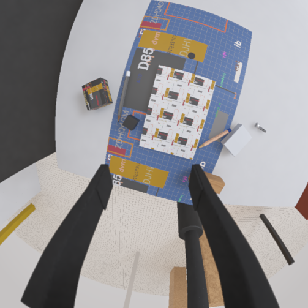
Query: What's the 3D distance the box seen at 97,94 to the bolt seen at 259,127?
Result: 43.1 cm.
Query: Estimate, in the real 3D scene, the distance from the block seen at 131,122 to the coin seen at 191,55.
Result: 22.3 cm.
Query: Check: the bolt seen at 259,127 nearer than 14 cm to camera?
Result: No.
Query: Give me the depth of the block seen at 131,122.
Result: 32.5 cm.
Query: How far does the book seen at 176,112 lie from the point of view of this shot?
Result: 32.5 cm.
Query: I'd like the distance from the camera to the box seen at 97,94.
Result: 29.8 cm.
